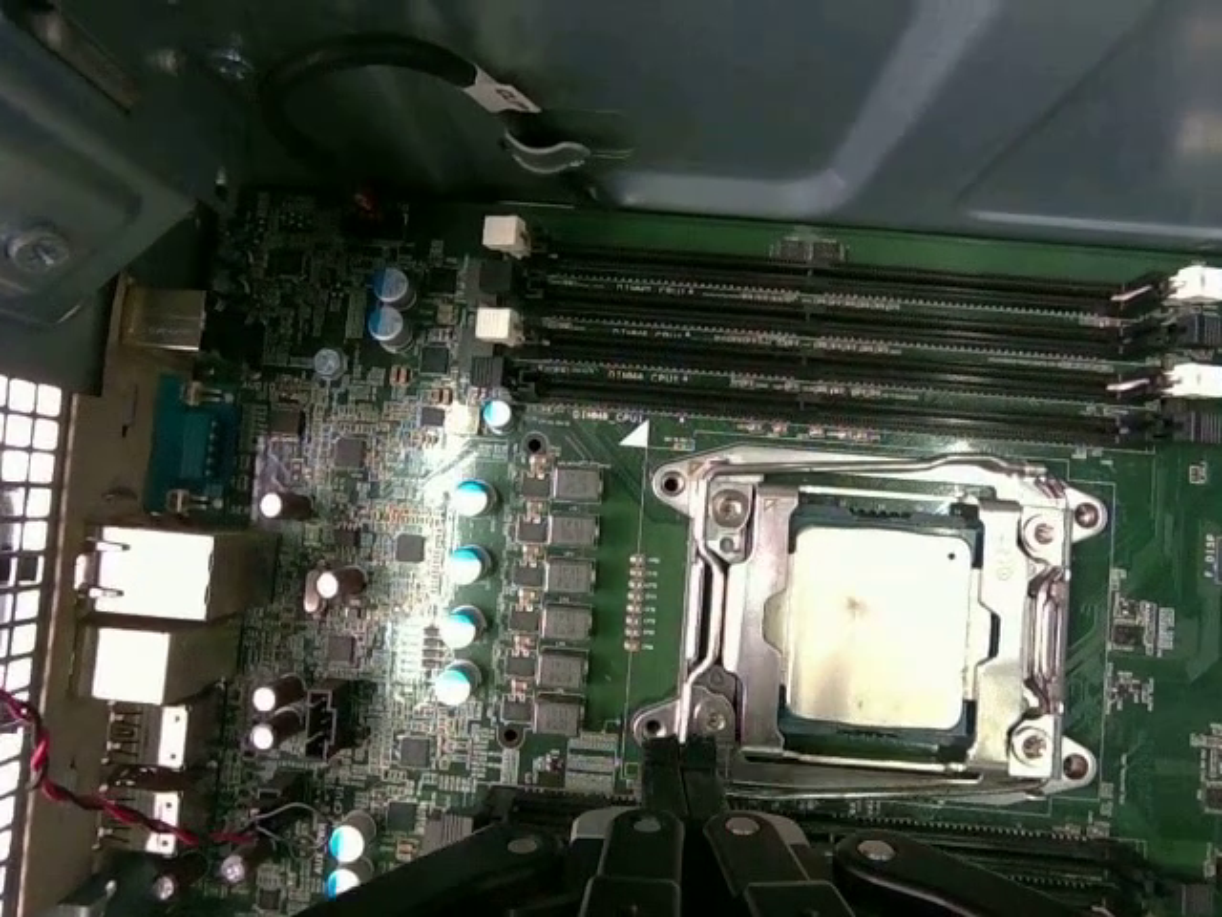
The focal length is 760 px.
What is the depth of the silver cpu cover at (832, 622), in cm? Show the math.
Actual size ≈ 8.3 cm
Endpoints: (684, 617), (1064, 632)
Size in the image = √((1064 − 684)² + (632 − 617)²) = 380 px
Depth = focal length × actual size ÷ size in the image = 760 × 8.3 ÷ 380 = 16.6 cm
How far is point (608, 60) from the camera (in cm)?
12.8
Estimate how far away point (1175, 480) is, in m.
0.170
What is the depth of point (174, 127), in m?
0.121
